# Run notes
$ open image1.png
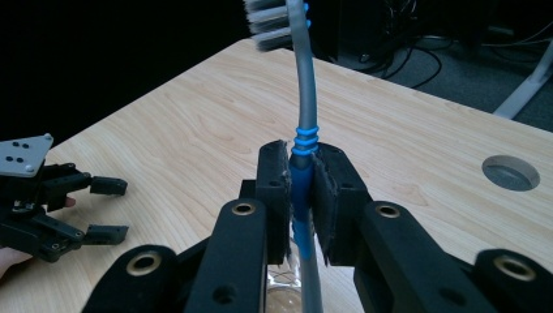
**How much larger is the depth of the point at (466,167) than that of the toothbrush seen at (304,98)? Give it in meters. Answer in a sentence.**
From the viewpoint, the point at (466,167) is farther than the toothbrush seen at (304,98) by approximately 0.222 m.

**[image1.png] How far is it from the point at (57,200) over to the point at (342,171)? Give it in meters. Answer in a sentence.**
A string stretched from the point at (57,200) to the point at (342,171) would measure 0.372 m.

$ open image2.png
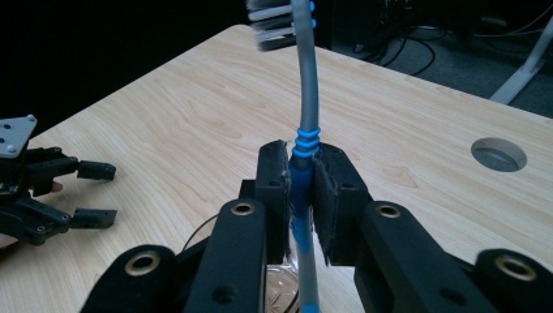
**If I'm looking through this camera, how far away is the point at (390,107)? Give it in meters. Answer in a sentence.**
By my estimate, the point at (390,107) is 0.375 m from the camera.

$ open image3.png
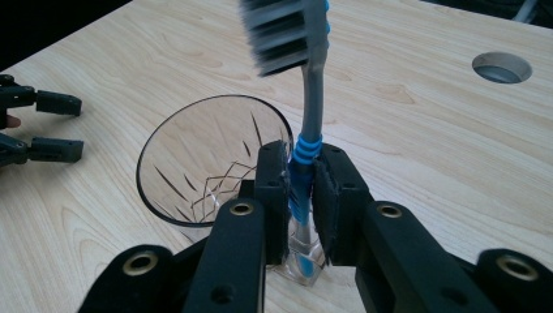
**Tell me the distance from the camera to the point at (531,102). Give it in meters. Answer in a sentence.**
In this image, the depth of the point at (531,102) is roughly 0.249 m.

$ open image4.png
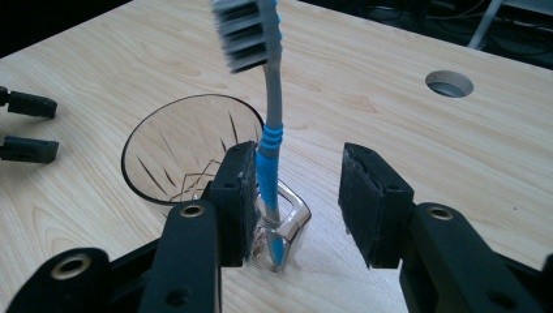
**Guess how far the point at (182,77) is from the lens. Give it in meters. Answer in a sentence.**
In this image, the depth of the point at (182,77) is roughly 0.361 m.

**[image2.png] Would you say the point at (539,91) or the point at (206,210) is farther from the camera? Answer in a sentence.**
When the point at (539,91) and the point at (206,210) are compared by camera distance, the farther is the point at (539,91).

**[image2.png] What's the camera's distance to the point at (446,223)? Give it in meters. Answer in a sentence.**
The point at (446,223) lies at roughly 0.261 m from the camera.

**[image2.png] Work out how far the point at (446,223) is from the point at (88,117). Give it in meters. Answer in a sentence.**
The distance of the point at (446,223) from the point at (88,117) is about 0.529 m.

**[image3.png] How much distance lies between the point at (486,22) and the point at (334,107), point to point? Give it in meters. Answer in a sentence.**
A straight line from the point at (486,22) to the point at (334,107) would be 0.215 m long.

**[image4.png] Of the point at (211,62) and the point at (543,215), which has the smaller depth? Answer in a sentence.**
Out of the point at (211,62) and the point at (543,215), closest to the camera is the point at (543,215).

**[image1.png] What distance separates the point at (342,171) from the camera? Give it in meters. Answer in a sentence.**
The distance from the camera to the point at (342,171) is 0.085 m.

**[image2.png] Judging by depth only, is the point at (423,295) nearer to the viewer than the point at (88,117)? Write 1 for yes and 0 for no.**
1

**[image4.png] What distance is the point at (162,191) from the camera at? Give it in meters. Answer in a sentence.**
From the lens, the point at (162,191) is about 0.190 m away.

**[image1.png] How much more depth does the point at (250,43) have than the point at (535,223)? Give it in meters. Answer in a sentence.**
The point at (250,43) sits deeper in the scene than the point at (535,223), by 0.350 m.

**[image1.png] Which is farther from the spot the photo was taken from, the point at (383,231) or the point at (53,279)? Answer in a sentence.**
For the point at (383,231) versus the point at (53,279), the deeper object is the point at (53,279).

